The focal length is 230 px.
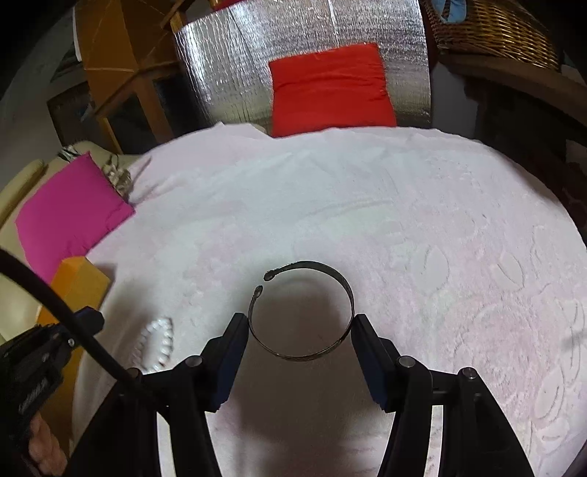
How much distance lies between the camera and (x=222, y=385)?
0.242 ft

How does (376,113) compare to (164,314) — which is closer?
(164,314)

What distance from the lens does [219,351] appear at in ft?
0.279

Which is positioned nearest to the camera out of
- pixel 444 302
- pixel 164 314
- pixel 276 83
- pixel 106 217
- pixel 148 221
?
pixel 444 302

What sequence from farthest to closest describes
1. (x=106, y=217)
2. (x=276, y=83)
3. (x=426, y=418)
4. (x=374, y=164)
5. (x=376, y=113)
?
1. (x=276, y=83)
2. (x=376, y=113)
3. (x=106, y=217)
4. (x=374, y=164)
5. (x=426, y=418)

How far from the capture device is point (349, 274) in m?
0.196

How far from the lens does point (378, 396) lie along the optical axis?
0.071 m

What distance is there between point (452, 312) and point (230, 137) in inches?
23.65

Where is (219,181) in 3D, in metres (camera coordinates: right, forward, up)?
(-0.159, 0.425, 0.158)

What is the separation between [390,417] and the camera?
112 mm

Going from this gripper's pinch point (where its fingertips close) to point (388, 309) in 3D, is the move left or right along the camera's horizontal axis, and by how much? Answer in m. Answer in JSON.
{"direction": "right", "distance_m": 0.072}

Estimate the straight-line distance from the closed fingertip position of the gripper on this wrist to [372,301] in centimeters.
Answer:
7.6

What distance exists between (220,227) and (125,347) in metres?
0.202

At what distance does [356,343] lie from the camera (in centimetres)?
10.9

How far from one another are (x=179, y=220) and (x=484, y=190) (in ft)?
1.625

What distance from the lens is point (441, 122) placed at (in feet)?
2.193

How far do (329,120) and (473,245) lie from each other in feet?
1.867

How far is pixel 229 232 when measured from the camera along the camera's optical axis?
0.281m

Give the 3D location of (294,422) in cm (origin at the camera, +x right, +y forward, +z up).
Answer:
(-0.2, 12.4, -11.2)

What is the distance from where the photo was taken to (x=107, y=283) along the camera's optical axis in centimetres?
26.3

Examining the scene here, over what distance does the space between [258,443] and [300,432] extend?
3.2 centimetres

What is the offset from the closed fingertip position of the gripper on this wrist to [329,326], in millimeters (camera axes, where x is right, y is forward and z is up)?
(24, 41, -17)

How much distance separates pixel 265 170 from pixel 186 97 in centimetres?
83.2

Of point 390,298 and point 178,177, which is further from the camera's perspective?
point 178,177

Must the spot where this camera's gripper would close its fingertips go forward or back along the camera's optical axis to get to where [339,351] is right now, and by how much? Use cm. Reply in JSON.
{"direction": "forward", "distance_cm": 2.4}

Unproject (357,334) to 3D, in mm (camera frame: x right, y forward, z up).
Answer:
(31, 109, -39)
